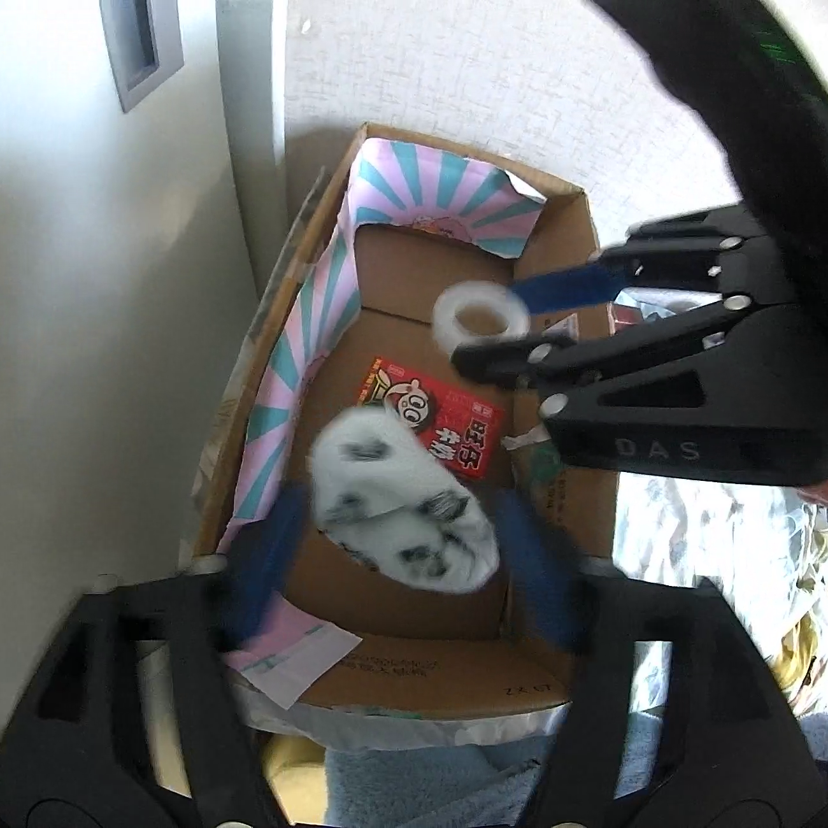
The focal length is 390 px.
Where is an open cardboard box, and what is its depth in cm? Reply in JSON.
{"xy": [557, 509], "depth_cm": 20.8}
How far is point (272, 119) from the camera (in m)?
0.200
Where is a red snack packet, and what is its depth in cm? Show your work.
Pixel: (436, 423)
Edge pixels: (361, 384), (495, 450)
Size in the image = sqrt((495 - 361)^2 + (450 - 384)^2) = 149 px
True size ≈ 10.1 cm
Distance = focal length * true size / size in the image = 390 * 10.1 / 149 = 26.4 cm
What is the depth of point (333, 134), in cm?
23.3
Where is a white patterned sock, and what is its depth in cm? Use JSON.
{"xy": [398, 503], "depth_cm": 10.6}
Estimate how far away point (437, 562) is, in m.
0.105
